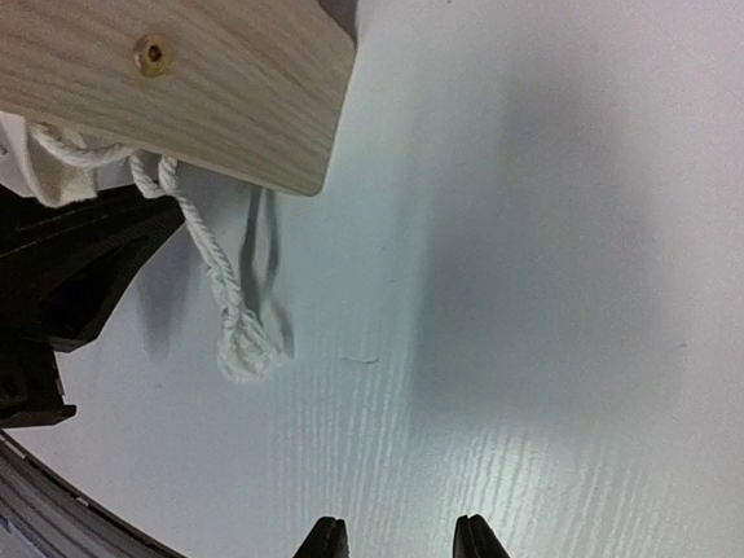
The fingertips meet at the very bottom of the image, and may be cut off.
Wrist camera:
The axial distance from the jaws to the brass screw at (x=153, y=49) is 5cm.
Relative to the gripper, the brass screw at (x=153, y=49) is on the left.
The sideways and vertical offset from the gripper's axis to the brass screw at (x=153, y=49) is 6cm to the left and 11cm up.
